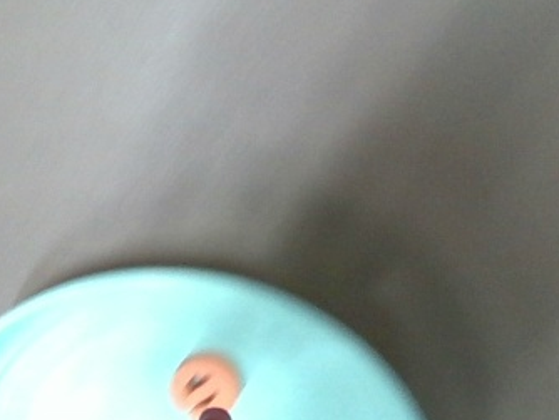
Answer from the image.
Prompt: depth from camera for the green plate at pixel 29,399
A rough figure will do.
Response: Depth: 0.24 m.

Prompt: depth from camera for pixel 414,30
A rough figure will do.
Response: Depth: 0.22 m.

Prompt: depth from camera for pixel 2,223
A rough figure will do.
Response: Depth: 0.23 m.

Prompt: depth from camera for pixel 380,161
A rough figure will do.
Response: Depth: 0.23 m.

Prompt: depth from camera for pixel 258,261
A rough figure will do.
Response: Depth: 0.24 m.

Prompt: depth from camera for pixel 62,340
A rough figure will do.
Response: Depth: 0.23 m.

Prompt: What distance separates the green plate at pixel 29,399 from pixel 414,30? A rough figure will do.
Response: Straight line: 0.19 m.

